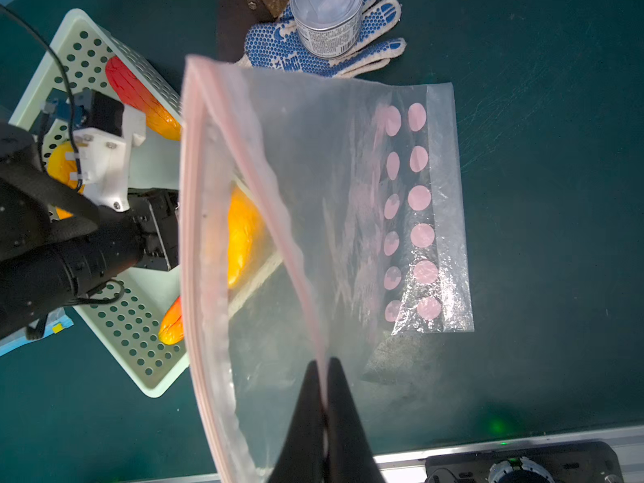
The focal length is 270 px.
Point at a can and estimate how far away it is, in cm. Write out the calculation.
Location: (327, 29)
Edge pixels: (296, 26), (360, 26)
Span in the image = 360 - 296 = 64 px
Physical span: about 6.4 cm
Distance from the camera = focal length * physical span / span in the image = 270 * 6.4 / 64 = 27.0 cm
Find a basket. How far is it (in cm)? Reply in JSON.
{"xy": [126, 322], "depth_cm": 36.4}
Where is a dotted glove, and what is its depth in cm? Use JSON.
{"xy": [275, 49], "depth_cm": 31.7}
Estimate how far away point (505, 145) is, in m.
0.298
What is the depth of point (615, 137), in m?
0.278
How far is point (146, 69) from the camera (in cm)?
32.0
